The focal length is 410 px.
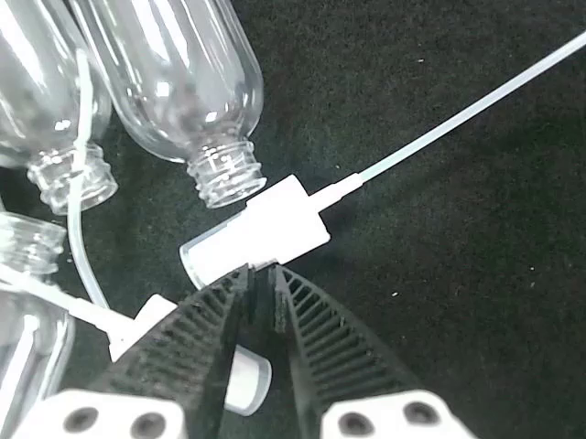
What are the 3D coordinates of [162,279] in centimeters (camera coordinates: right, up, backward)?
(-4.8, -2.5, -16.0)

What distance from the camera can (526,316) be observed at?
143 mm

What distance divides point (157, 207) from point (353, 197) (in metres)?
0.08

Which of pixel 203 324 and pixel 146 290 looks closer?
pixel 203 324

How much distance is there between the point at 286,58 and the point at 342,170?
44 millimetres

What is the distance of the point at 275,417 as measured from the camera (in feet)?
0.49

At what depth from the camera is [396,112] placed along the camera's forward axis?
0.475 feet

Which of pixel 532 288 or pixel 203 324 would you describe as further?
pixel 532 288

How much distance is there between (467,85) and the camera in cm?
14.6

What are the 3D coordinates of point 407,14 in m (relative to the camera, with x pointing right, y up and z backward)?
(0.042, 0.070, -0.146)

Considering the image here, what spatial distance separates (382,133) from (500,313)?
0.242ft

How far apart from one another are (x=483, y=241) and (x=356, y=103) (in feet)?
0.21

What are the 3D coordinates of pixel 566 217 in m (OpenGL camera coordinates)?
(0.098, -0.001, -0.146)

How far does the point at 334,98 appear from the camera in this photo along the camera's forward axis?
14.4 cm

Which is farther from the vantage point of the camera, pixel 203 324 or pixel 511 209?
pixel 511 209

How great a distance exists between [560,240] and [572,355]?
0.04 metres

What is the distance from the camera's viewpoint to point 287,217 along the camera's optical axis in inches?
5.34

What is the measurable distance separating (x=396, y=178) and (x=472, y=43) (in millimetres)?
55

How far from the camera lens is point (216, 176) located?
0.419ft

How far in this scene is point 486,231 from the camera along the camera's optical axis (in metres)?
0.14

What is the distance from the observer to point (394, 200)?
144 millimetres
